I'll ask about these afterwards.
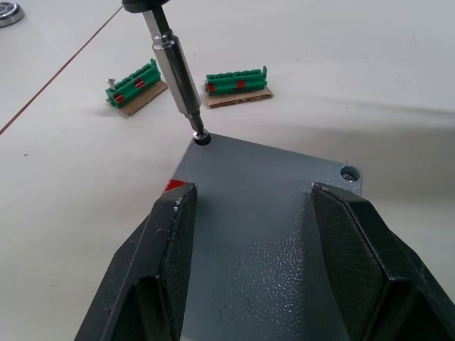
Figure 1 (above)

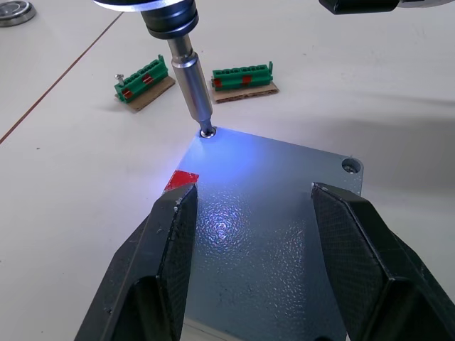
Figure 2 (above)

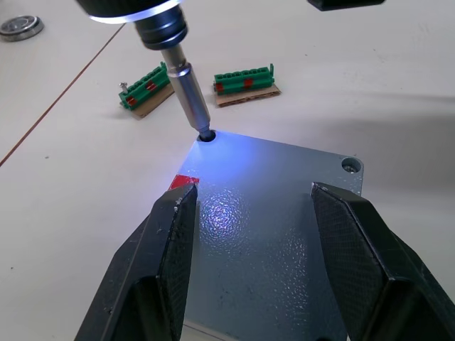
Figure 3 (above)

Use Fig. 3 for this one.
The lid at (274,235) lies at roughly 9.6 centimetres from the camera.
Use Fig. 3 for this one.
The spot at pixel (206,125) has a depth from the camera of 12.4 centimetres.
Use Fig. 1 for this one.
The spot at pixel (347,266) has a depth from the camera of 7.0 centimetres.
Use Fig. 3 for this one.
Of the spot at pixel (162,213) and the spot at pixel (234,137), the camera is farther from the spot at pixel (234,137).
